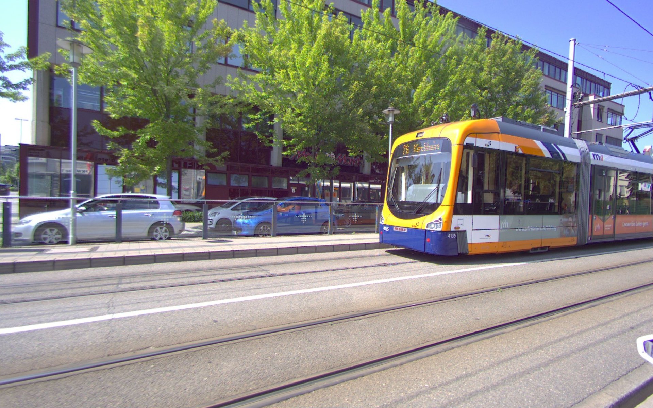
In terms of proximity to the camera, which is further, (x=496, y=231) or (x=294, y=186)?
(x=294, y=186)

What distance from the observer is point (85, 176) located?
15.6 meters

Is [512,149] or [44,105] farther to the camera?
[44,105]

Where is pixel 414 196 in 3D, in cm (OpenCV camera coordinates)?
(240, -29, 943)

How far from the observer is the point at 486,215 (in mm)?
7773

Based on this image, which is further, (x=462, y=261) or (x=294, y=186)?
(x=294, y=186)

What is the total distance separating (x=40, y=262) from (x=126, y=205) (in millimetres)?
4413

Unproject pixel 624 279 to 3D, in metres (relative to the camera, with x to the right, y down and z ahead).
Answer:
(5.36, 1.27, 6.07)

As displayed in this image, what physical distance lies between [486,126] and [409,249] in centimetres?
332

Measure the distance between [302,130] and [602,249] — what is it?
10.9 meters

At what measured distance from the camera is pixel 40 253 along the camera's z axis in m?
5.69

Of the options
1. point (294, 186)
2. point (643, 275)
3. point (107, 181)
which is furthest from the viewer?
point (294, 186)

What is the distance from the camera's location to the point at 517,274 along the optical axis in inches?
238

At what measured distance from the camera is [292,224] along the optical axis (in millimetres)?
12183

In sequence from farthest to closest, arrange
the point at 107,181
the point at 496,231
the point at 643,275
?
the point at 107,181 → the point at 496,231 → the point at 643,275

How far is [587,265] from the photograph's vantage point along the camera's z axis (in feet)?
22.9

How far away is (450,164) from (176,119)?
9.53 metres

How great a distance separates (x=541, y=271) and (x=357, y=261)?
353 cm

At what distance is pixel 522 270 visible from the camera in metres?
6.46

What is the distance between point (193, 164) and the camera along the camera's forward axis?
59.3 ft

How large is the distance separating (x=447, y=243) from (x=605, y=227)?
293 inches

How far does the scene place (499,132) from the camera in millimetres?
7905

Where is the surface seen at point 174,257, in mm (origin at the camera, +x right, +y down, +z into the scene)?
(-3011, 964, 6514)
